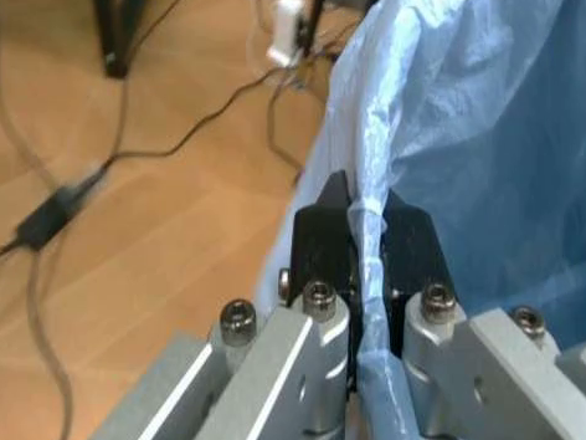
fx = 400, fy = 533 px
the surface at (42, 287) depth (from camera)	34 inches
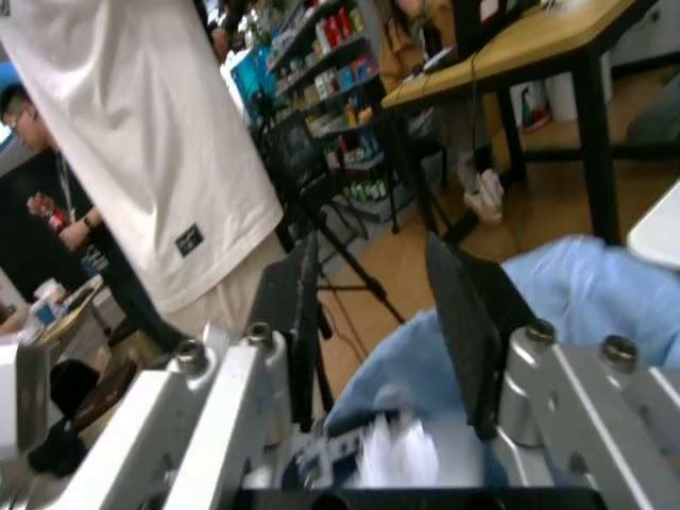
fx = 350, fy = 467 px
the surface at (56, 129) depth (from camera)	23 inches
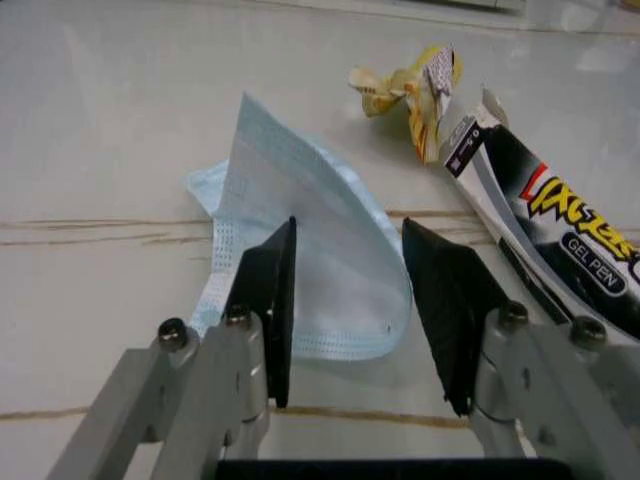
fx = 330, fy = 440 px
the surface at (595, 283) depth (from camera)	5 inches
